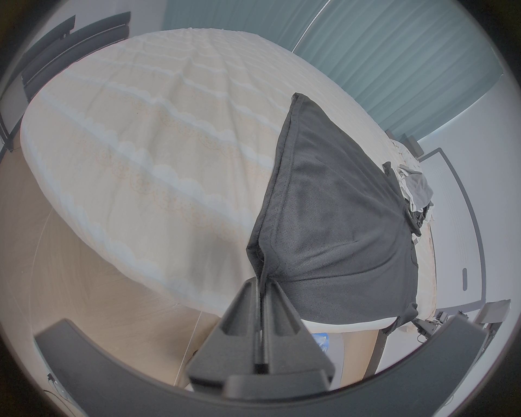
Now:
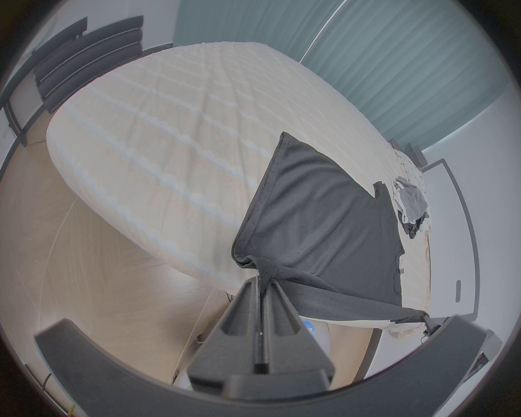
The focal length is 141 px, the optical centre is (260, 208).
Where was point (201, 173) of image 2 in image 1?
[173, 137]
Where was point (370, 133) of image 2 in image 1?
[368, 121]
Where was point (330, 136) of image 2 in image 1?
[333, 115]
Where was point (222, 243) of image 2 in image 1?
[204, 244]
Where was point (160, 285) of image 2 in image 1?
[146, 296]
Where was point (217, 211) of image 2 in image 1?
[195, 191]
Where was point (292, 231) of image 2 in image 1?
[312, 219]
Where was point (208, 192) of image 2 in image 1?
[181, 163]
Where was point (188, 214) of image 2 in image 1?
[148, 197]
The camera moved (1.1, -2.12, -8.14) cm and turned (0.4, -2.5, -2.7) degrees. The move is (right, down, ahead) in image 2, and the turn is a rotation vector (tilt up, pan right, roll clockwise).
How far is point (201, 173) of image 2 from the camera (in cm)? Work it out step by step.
Match in image 1: (173, 137)
Lens distortion: too large to triangulate
Depth by eye ~ 20.9 cm
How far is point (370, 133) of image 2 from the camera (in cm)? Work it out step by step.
Match in image 1: (368, 121)
Lens distortion: too large to triangulate
Depth by eye ~ 76.4 cm
